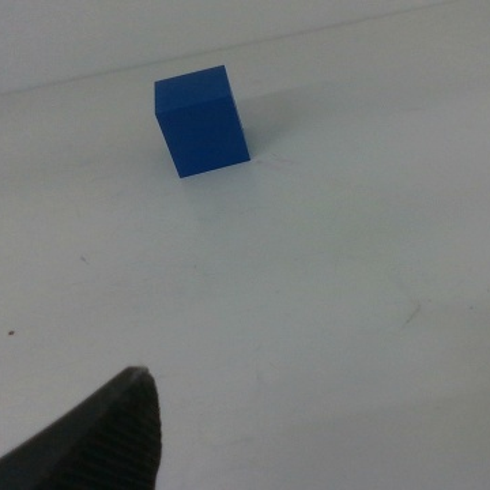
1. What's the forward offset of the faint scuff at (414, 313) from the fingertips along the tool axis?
0.167 m
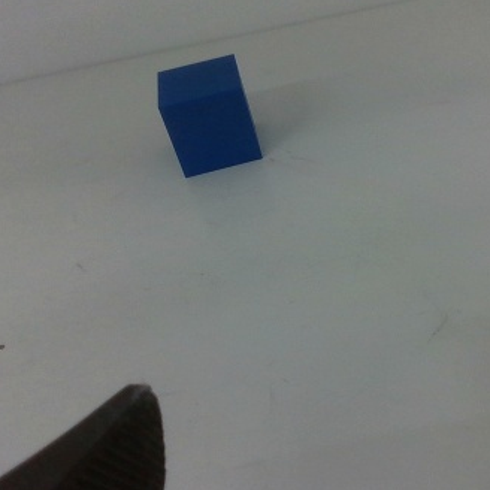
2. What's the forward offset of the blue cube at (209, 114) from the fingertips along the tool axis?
0.313 m
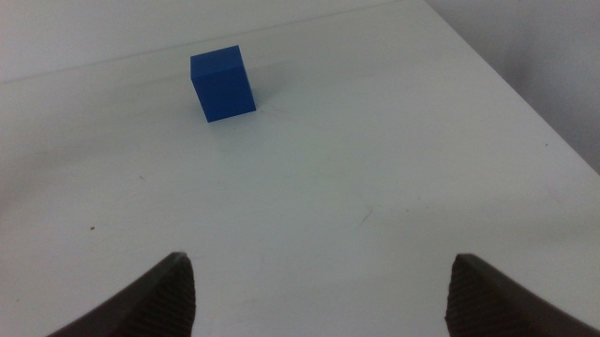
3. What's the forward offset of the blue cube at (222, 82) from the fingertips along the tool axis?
0.313 m
